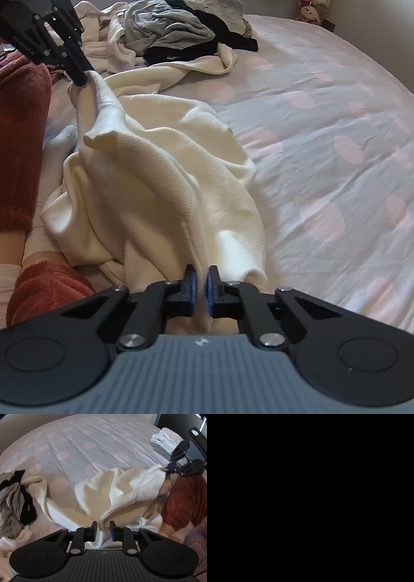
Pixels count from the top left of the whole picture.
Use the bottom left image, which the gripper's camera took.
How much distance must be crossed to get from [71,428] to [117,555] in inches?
32.94

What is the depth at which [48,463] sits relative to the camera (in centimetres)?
38.1

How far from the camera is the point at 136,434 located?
551 mm

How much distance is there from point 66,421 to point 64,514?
99.0cm

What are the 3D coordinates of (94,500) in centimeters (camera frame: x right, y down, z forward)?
(-2.7, 0.0, 27.6)

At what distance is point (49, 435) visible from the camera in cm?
52.5

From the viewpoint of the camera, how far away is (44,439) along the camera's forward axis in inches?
19.66

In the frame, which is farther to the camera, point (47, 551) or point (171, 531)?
point (171, 531)

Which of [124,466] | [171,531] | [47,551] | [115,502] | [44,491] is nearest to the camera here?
[47,551]

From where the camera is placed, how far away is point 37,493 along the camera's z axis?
289 mm

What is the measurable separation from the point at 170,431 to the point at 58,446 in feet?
2.468

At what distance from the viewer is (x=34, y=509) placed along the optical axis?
11.00 inches

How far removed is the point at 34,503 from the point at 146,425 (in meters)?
1.149

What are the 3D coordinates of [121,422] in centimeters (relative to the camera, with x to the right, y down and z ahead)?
(15.8, -71.3, 66.1)

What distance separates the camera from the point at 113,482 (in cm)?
30.9

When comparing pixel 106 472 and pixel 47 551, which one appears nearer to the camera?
pixel 47 551

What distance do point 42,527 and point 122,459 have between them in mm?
423

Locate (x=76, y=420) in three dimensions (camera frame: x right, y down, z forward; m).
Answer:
(-0.267, -0.763, 0.664)

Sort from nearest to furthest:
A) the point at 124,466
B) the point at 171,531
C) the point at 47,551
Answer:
the point at 47,551 < the point at 171,531 < the point at 124,466

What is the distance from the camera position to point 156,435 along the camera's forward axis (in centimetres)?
42.2

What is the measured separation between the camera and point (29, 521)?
25.1 cm

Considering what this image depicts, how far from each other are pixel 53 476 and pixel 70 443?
24.9 centimetres
